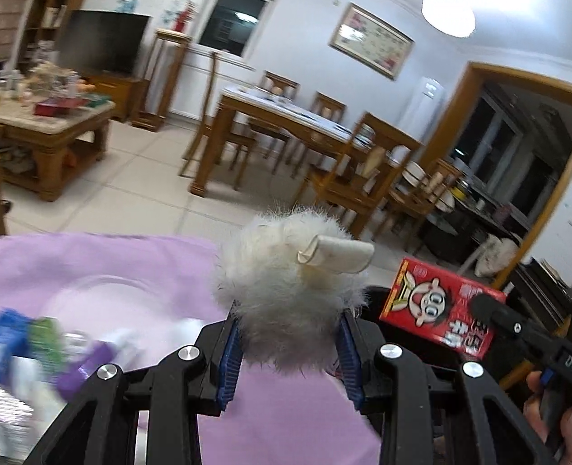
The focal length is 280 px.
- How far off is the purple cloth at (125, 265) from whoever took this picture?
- About 27.7 centimeters.
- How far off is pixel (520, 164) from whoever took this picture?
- About 363.5 centimeters.
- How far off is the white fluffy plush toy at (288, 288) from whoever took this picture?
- About 8.9 centimeters.
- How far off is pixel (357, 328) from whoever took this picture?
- About 8.6 centimeters.
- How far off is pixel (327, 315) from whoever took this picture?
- About 9.1 centimeters.
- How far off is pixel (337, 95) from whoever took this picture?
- About 318.4 centimeters.
